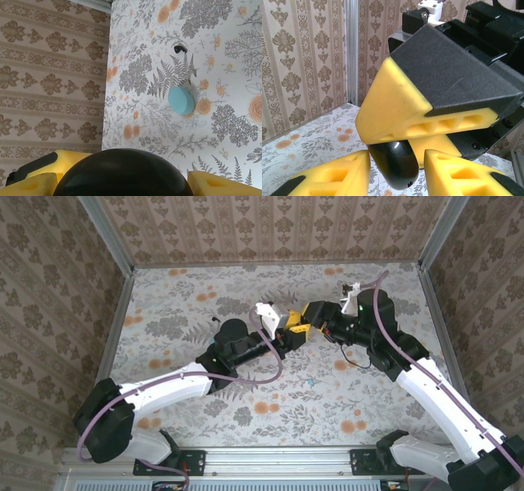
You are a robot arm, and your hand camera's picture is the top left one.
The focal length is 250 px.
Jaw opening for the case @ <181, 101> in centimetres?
Somewhere near 4.5 centimetres.
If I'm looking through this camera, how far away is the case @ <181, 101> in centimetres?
Close to 45.9 centimetres.
